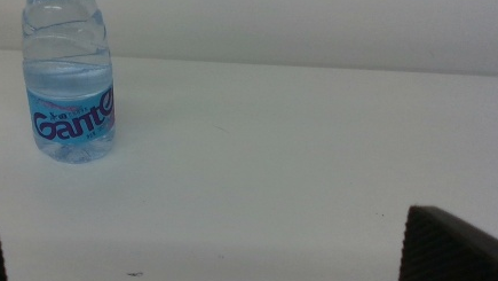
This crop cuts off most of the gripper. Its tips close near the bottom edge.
Along the gripper's pointing direction, the bottle seen at (66, 60) lies ahead of the fingertips by 26 cm.
Taken left-right from the claw, the bottle seen at (66, 60) is located 9 cm left.
